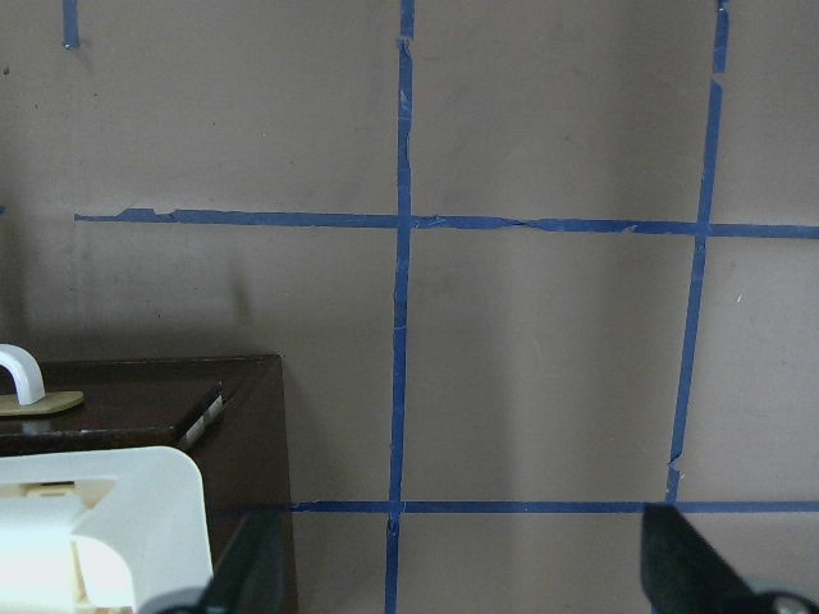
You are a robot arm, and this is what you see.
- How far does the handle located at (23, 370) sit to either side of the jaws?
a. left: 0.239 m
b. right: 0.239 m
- a. left: 0.239 m
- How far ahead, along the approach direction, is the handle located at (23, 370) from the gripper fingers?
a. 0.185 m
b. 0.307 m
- a. 0.185 m
